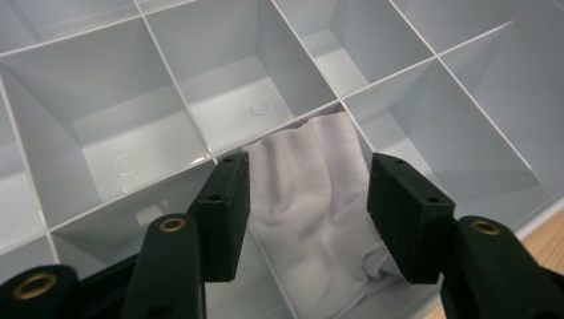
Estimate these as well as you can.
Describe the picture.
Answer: A black gripper is positioned over a light grey divided tray, with a pale, crumpled cloth in one compartment and the other visible compartments looking mostly empty.
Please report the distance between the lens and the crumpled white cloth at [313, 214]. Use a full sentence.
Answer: The distance between the lens and the crumpled white cloth at [313, 214] is 18.1 cm.
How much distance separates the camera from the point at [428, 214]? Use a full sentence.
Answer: The photo places the point at [428, 214] at a depth of 7.2 cm.
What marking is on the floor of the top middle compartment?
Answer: There is a small, faint circle on it.
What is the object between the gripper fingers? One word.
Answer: Cloth
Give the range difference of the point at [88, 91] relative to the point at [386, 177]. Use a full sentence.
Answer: Behind the point at [386, 177], at a greater camera distance, sits the point at [88, 91], by 13.0 cm.
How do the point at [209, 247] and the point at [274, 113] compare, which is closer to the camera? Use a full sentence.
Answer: Of the two, the point at [209, 247] and the point at [274, 113], the one nearest the camera is the point at [209, 247].
